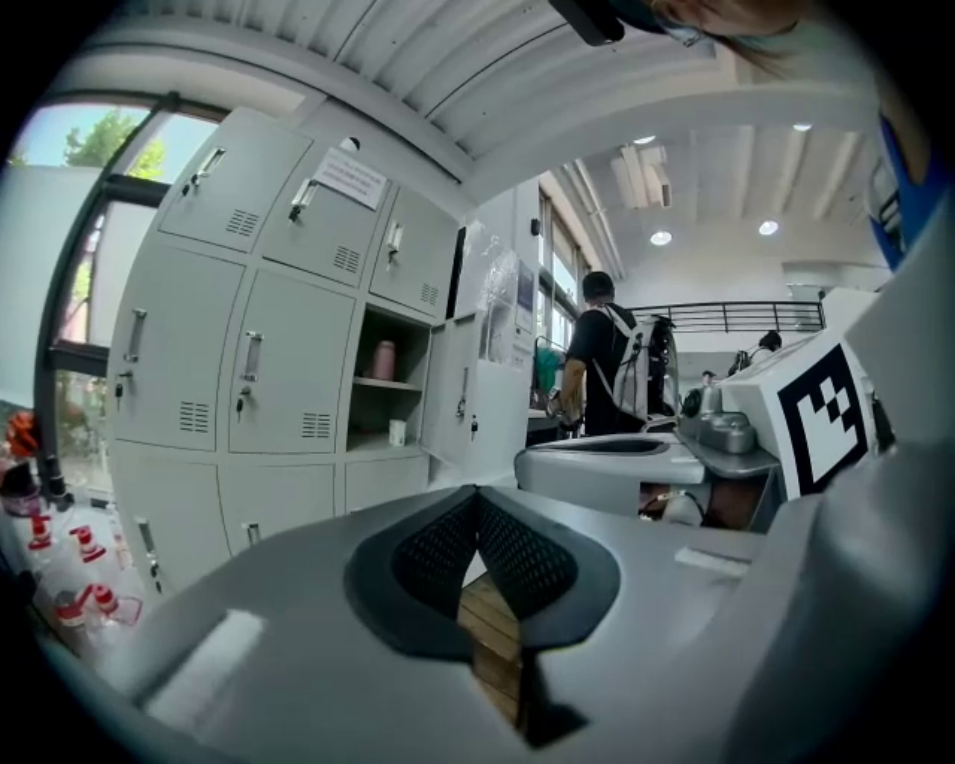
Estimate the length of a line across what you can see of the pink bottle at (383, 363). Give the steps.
Actual span ≈ 13.7 cm
Edges: (381, 380), (387, 340)
Span in the image = √((387 − 381)² + (380 − 340)²) = 40 px
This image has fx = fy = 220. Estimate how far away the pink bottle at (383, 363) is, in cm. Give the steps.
Distance from the camera = focal length × actual span ÷ span in the image = 220 × 13.7 ÷ 40 = 75.3 cm
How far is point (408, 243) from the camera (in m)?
0.673
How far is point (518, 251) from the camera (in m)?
2.070
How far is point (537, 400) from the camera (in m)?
2.082
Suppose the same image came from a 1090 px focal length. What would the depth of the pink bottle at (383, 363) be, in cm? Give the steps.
Distance from the camera = focal length × actual span ÷ span in the image = 1090 × 13.7 ÷ 40 = 373.3 cm
